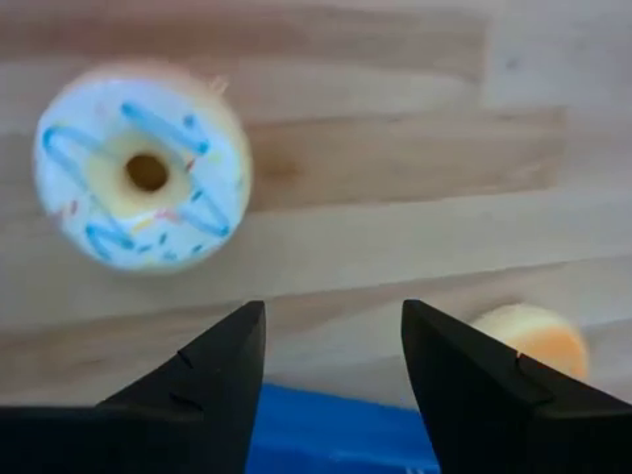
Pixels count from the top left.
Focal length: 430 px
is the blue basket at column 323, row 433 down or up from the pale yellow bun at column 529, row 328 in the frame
Down
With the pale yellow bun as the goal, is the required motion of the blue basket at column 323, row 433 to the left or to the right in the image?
Right
